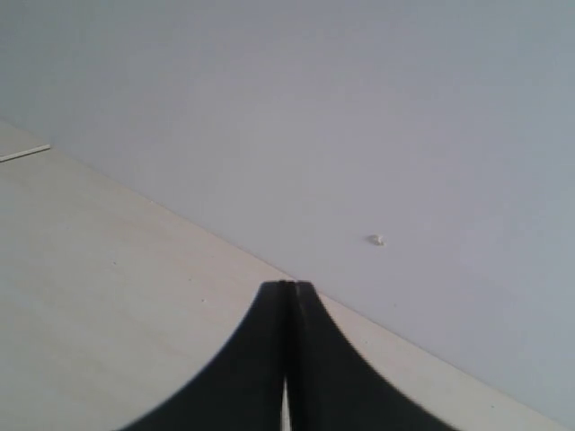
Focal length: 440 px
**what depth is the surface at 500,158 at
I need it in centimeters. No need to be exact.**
58 cm from the camera.

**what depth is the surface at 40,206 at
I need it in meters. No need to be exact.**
It's about 0.54 m away.

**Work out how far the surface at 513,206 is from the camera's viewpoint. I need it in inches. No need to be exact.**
Around 24 in.

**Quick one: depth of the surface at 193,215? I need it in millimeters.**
I'd say 691 mm.

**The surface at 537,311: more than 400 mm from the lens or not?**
Yes

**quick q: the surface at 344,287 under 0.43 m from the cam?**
No

